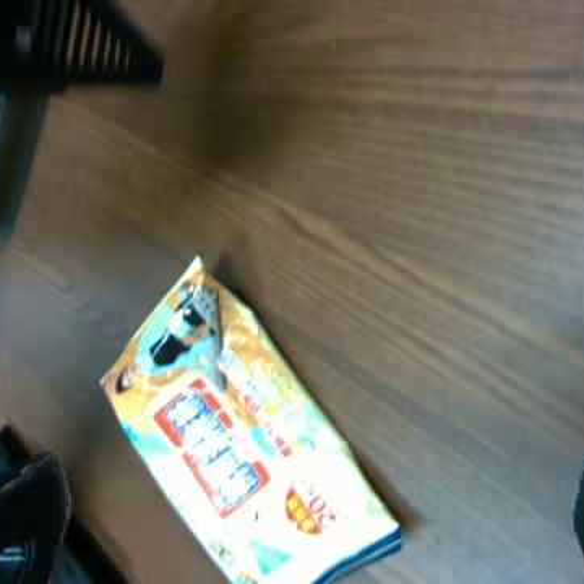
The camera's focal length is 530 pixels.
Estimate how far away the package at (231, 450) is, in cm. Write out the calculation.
True span ≈ 11.9 cm
Opposite edges: (167, 497), (308, 396)
Span in the image = √((308 - 167)² + (497 - 396)²) = 173 px
Distance = focal length × true span / span in the image = 530 × 11.9 / 173 = 36.5 cm
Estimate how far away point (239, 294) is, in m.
0.38
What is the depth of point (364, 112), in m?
0.32
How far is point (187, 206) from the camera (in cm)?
41.5
